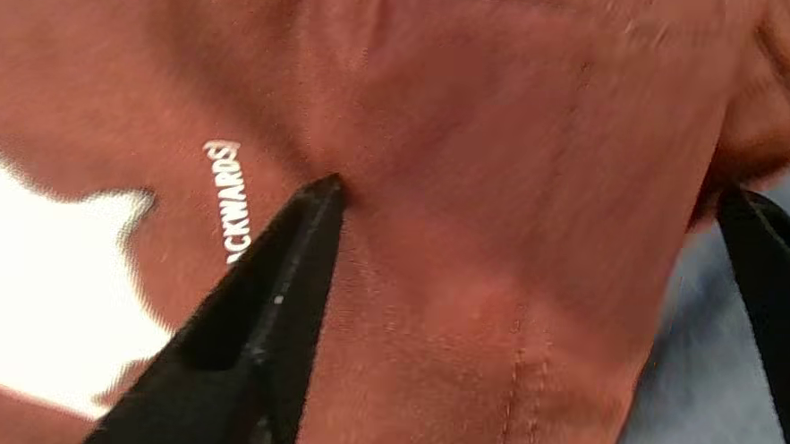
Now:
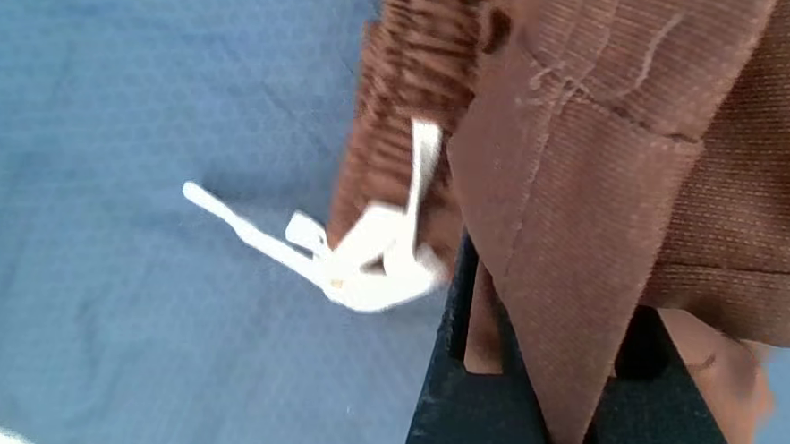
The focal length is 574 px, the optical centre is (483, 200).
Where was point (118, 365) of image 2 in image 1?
out of view
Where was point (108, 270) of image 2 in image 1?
out of view
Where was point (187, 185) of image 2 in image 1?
out of view
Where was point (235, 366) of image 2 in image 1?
out of view
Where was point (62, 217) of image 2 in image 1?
out of view
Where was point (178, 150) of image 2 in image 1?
out of view
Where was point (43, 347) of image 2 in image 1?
out of view
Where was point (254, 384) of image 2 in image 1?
out of view
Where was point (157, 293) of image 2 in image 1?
out of view
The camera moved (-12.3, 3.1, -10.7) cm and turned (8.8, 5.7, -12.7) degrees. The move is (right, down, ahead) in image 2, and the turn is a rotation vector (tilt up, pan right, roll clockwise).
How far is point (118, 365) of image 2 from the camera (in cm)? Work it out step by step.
Same point in image 1: out of view, so can't triangulate
Estimated depth ≈ 25.7 cm
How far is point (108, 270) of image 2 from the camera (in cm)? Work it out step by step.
Same point in image 1: out of view, so can't triangulate
Estimated depth ≈ 24.8 cm
